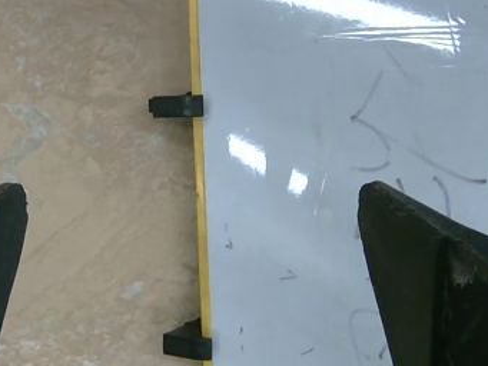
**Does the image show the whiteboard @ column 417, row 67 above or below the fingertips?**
Above.

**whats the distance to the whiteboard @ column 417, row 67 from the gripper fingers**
20.7 cm.

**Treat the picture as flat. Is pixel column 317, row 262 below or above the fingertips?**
Below.

